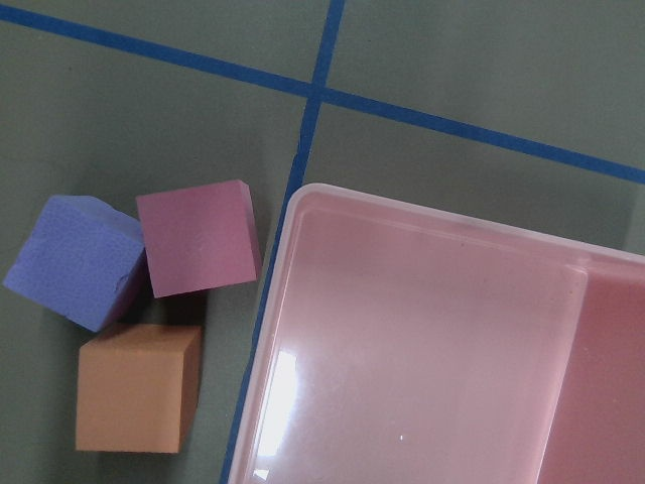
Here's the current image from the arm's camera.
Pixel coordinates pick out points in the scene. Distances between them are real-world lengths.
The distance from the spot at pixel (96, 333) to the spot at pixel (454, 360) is 0.26 m.
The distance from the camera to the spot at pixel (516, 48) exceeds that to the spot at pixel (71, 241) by 0.07 m.
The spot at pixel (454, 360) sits 0.35 m from the camera.
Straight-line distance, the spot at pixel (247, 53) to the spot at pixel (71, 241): 0.17 m.
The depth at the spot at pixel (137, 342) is 0.29 m.
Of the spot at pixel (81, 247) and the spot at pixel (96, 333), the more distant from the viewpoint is the spot at pixel (96, 333).
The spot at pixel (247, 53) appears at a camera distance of 0.32 m.
